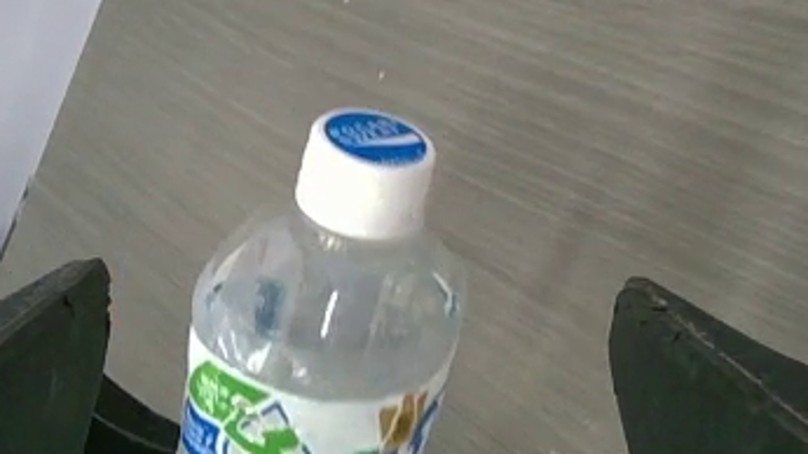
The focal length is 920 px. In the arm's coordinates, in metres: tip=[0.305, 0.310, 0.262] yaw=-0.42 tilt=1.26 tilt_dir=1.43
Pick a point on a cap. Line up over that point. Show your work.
Cap: pixel (368, 172)
Where the gripper would land: (802, 377)
Offset right in the picture: about -0.028 m
Offset up in the picture: about 0.034 m
Picture right, in the arm's axes = (cos(yaw), sin(yaw)) = (cos(-0.42), sin(-0.42)) = (0.913, -0.408)
Picture up, in the arm's axes = (-sin(yaw), cos(yaw)) = (0.408, 0.913)
Move = offset right * picture right + offset up * picture up = -0.028 * (0.913, -0.408) + 0.034 * (0.408, 0.913) = (-0.012, 0.042) m
Goal = tip + move = (0.305, 0.310) + (-0.012, 0.042) = (0.293, 0.352) m
Distance to move = sqrt((-0.012)^2 + 0.042^2) = 0.044 m
Lined up before moving (within 0.02 m)? 0.044 >= 0.02, so no
